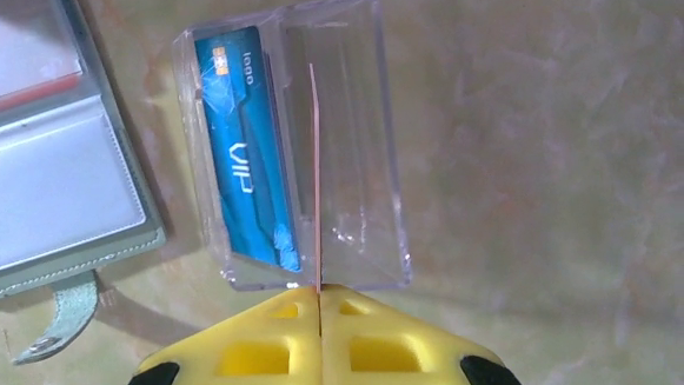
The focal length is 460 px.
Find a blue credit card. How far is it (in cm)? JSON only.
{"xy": [238, 92], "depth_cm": 17.7}
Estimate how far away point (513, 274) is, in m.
0.231
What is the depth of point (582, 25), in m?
0.216
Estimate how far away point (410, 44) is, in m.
0.214
